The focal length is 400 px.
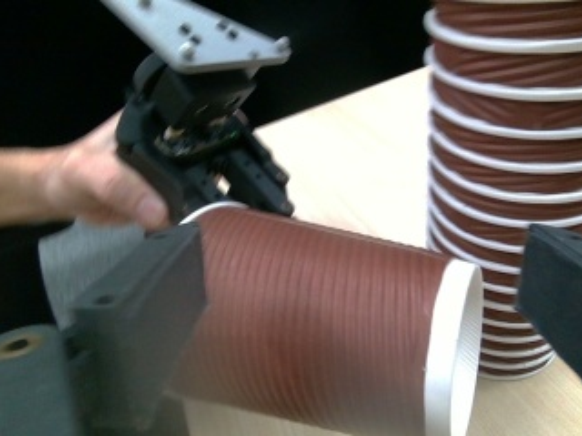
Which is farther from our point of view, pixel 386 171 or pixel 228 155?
pixel 386 171

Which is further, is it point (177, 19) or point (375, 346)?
point (177, 19)

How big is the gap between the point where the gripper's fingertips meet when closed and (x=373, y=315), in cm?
3.1

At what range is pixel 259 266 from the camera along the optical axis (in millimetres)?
145

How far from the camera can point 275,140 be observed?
0.531 meters

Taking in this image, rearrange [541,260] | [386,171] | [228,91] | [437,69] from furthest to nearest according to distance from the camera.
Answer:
[386,171] > [228,91] > [437,69] > [541,260]

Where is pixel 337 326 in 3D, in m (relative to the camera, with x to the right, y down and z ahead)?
(0.016, 0.036, 0.130)

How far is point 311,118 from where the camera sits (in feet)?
1.834

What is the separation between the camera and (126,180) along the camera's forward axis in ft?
0.724

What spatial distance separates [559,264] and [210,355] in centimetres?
11.5

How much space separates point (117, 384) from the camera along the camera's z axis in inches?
2.57

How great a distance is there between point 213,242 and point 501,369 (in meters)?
0.191

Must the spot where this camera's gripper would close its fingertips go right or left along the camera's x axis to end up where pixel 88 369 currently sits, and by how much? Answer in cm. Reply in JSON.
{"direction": "left", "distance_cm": 5.0}

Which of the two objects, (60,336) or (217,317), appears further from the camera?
(217,317)

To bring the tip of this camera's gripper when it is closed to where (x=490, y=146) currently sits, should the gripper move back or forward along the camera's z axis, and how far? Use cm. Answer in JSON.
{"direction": "forward", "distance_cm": 4.1}

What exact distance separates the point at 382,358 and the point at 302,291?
0.034 m

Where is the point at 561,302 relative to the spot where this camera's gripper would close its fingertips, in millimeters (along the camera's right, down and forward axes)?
(41, 12, -30)

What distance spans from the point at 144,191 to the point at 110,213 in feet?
0.200

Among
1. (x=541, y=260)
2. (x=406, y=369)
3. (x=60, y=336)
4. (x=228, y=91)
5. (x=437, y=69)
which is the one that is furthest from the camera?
(x=228, y=91)

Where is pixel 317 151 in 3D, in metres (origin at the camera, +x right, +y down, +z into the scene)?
(0.034, -0.082, 0.489)

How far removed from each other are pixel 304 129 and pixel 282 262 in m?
0.417

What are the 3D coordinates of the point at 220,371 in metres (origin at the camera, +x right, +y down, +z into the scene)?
(-0.025, 0.056, 0.145)

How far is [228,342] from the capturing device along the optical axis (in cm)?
14.2

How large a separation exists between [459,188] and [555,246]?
93mm

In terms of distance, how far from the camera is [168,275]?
0.258 ft

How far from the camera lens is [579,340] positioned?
7.6 centimetres

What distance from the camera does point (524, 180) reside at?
15.1 cm
